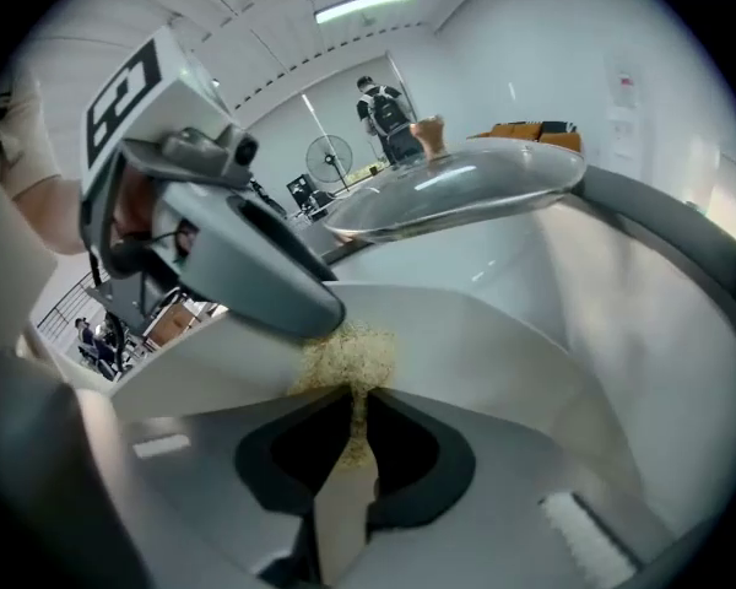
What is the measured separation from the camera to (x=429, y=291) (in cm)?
12.5

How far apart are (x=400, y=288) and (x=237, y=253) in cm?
9.9

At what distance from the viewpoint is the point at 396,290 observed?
124 mm

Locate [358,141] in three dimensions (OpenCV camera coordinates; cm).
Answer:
(-14.9, -276.9, 278.0)

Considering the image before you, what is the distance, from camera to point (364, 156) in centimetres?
295.9

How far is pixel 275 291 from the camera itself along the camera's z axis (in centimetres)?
8.3

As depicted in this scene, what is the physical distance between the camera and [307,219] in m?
2.828

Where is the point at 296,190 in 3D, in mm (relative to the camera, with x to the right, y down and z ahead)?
(-1192, -1741, 2727)

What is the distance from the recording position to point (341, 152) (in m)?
2.706

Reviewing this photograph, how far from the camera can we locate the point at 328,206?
270.2 cm

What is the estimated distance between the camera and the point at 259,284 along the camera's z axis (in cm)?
8.2

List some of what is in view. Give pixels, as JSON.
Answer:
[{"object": "inner wall", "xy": [506, 354]}]

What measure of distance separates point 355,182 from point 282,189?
1.458 meters
